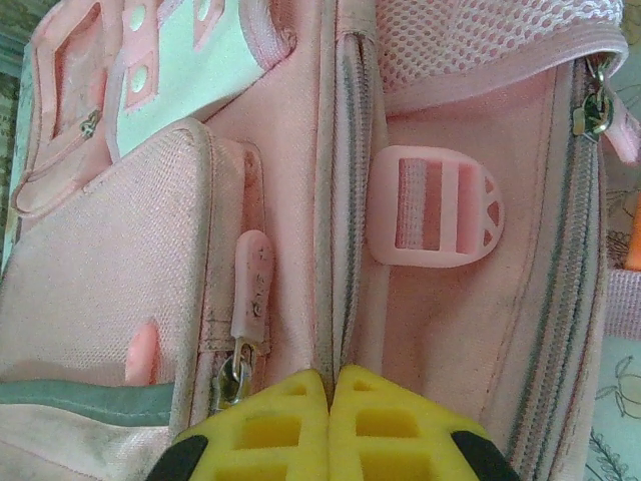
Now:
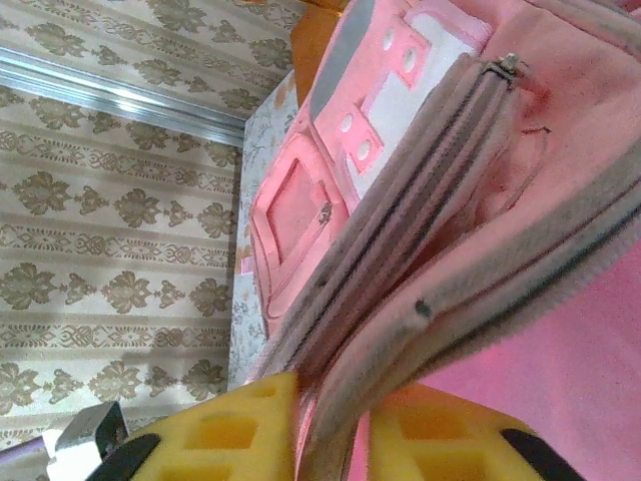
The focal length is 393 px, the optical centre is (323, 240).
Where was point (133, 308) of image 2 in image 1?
out of view
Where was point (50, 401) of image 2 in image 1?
out of view
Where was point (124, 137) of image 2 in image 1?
out of view
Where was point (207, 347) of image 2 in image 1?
out of view
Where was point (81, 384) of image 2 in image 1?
out of view
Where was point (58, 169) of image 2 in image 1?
out of view
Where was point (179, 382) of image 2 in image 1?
out of view
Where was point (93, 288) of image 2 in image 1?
out of view
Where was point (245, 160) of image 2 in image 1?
[23, 95]
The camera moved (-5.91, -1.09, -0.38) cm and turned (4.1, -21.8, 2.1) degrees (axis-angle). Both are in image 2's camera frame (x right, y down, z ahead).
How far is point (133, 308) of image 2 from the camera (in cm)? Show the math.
In image 1: out of view, so can't triangulate
Depth by eye ≈ 63.0 cm
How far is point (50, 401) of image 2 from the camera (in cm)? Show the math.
In image 1: out of view, so can't triangulate
Depth by eye ≈ 55.3 cm
